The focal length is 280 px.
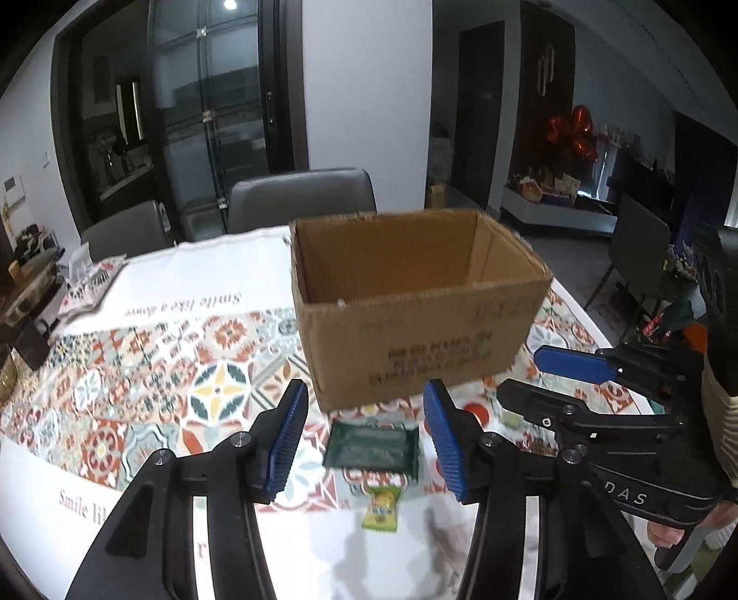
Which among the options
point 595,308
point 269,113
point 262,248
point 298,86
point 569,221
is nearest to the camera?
point 262,248

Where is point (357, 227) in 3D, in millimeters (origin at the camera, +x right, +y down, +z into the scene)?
(-9, -96, 305)

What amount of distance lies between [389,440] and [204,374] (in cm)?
24.7

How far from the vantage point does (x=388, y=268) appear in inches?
13.86

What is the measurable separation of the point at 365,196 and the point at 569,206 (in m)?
2.336

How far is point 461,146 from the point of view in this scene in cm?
283.3

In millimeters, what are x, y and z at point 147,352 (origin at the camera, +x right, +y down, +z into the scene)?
(-341, 61, 345)

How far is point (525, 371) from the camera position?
1.061 feet

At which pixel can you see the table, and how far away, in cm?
(221, 273), 49.8 cm

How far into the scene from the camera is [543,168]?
1991 millimetres

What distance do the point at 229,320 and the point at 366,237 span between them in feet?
0.804

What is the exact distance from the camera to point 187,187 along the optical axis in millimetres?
1228

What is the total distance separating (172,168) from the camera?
1122mm

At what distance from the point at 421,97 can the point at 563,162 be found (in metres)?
1.813

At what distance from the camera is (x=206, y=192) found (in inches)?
50.51

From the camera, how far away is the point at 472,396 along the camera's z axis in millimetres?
302

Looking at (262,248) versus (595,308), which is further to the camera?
(595,308)

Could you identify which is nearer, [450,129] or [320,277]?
[320,277]
